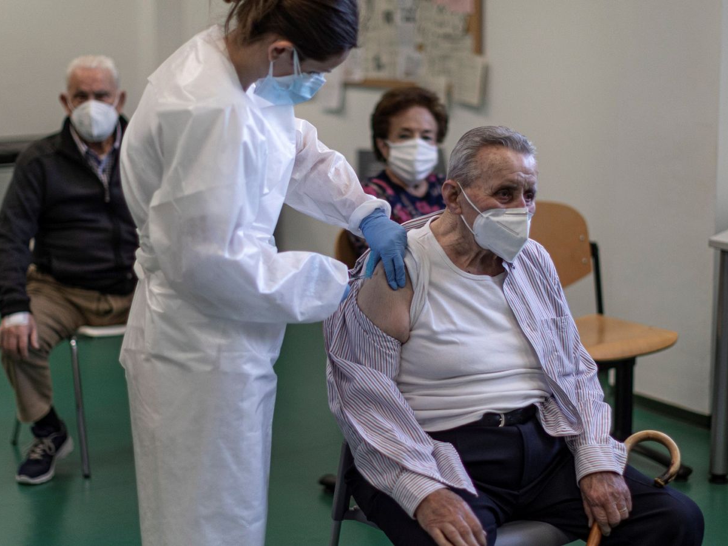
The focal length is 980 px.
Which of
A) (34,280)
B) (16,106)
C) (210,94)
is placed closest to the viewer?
(210,94)

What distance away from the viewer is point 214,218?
1512 mm

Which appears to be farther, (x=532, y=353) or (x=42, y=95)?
(x=42, y=95)

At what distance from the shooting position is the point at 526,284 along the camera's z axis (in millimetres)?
1979

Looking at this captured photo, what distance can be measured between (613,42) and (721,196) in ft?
2.33

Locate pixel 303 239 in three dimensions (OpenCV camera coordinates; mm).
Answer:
(-334, -187, 5423)

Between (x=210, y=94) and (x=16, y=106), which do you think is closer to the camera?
(x=210, y=94)

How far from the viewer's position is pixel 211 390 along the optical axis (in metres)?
1.64

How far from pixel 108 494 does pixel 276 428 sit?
682mm

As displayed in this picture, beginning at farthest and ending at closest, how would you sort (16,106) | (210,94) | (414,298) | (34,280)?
(16,106), (34,280), (414,298), (210,94)

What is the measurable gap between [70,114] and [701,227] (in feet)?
6.81

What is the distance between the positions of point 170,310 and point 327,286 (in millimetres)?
265

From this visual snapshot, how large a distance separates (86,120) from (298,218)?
8.12 feet

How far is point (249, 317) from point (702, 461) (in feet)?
6.38

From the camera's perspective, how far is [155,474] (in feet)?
5.58

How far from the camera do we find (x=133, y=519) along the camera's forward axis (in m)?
2.71

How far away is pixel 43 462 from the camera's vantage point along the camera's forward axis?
2.98 meters

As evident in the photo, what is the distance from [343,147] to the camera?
519 centimetres

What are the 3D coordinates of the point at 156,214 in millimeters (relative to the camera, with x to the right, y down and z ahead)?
(-330, -93, 1561)

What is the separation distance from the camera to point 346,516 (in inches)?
77.2

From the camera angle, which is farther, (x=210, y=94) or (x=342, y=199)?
(x=342, y=199)

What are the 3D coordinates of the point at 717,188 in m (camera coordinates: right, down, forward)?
(1.15, -0.27, 3.14)

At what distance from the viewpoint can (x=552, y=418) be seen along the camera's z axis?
1.91 metres
